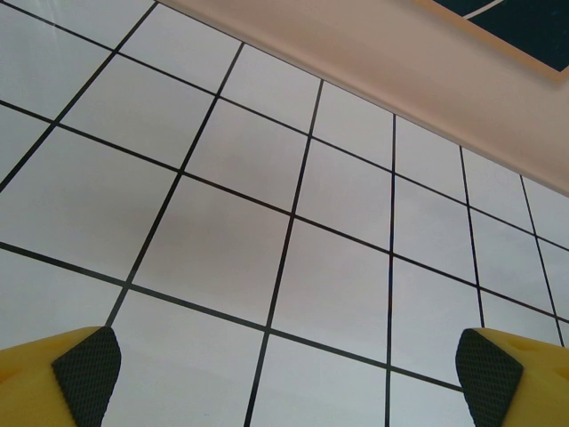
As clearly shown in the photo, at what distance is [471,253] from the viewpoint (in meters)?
0.361

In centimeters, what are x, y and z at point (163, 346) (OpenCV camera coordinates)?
(-7.5, 8.2, 22.0)

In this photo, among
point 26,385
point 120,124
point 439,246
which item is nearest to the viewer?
point 26,385

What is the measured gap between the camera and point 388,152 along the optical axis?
0.393 metres

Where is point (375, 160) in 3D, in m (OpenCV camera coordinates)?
(0.100, -0.059, 0.378)

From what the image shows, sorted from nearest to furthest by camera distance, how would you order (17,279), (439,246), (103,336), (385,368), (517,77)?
1. (103,336)
2. (17,279)
3. (385,368)
4. (439,246)
5. (517,77)

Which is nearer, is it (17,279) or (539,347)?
(539,347)

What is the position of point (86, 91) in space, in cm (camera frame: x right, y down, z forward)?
(-16.4, -10.4, 29.1)

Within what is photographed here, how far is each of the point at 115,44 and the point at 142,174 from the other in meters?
0.148

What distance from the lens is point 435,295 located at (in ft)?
1.041

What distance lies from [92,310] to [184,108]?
190 millimetres

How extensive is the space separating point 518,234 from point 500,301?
0.348 ft

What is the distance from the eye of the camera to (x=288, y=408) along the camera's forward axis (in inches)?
8.97

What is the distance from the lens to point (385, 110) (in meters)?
0.429

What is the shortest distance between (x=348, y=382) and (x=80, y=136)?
0.895 feet

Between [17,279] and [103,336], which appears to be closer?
[103,336]

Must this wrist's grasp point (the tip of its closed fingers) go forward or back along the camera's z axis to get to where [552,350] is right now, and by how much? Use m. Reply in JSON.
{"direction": "back", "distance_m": 0.018}

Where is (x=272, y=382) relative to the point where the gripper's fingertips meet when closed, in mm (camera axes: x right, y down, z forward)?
(-8, 77, 139)

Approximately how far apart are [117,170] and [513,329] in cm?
37.9

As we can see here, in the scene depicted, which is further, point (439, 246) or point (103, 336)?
point (439, 246)

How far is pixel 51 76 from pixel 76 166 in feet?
0.304

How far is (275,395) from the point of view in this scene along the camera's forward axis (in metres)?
0.229

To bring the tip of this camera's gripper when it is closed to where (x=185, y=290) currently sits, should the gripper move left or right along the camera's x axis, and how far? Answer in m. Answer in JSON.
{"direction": "left", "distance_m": 0.068}

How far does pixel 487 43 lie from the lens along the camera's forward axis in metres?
0.380

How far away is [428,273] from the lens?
1.073 feet

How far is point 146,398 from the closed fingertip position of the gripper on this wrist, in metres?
0.154

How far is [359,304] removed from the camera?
0.935 feet
